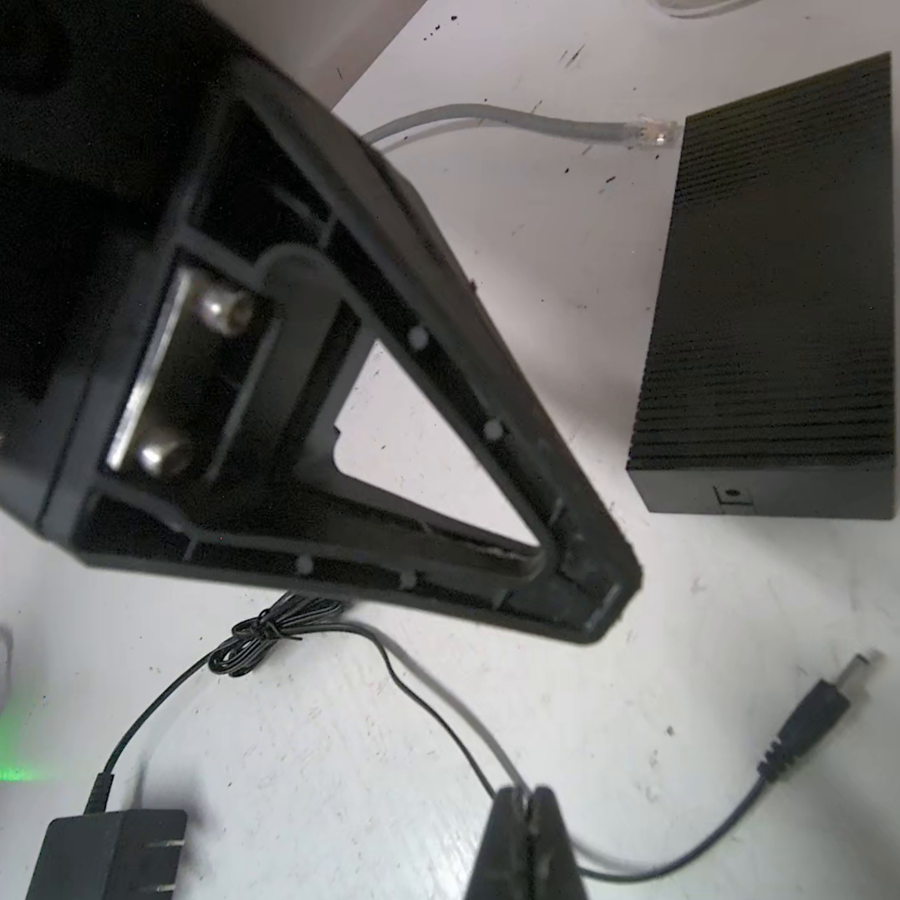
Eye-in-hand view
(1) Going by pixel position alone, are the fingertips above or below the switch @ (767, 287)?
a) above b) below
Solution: b)
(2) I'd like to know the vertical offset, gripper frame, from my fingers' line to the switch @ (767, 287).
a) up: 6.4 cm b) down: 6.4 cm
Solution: a)
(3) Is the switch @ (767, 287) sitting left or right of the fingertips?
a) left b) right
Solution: b)
